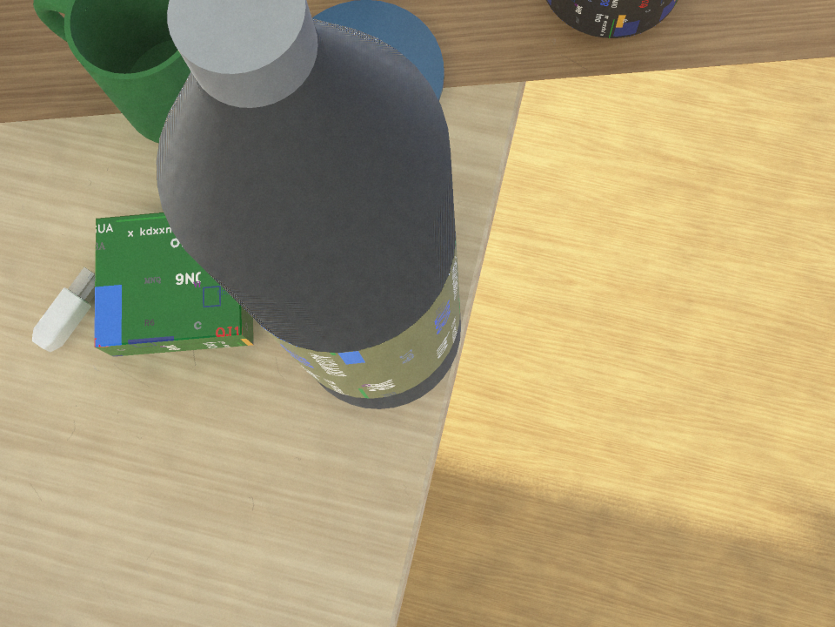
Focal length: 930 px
**How far into the scene is the bottle at (317, 192), counting from the camera? Roughly is fine. Tell me briefly.**
Depth: 0.24 metres.

**How far into the scene is the plug at (65, 313), counting from the camera? Roughly is fine. Tell me briefly.**
Depth: 0.50 metres.

**How far into the scene is the box at (158, 293), counting from the camera? Roughly is fine. Tell me briefly.**
Depth: 0.48 metres.

**How far into the scene is point (436, 376), counting from the camera? Roughly is fine. Tell me briefly.**
Depth: 0.47 metres.

